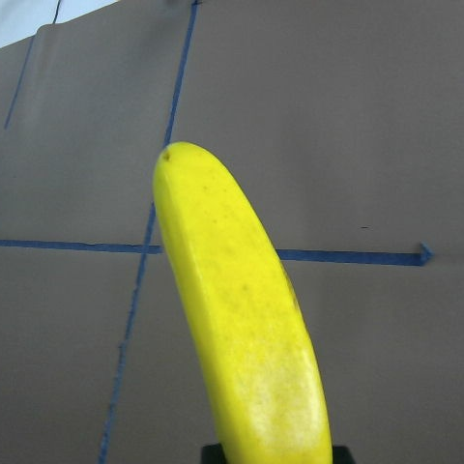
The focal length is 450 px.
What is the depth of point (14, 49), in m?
0.865
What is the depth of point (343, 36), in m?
0.461
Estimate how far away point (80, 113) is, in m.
0.676
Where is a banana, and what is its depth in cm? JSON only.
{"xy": [254, 348], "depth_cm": 13.0}
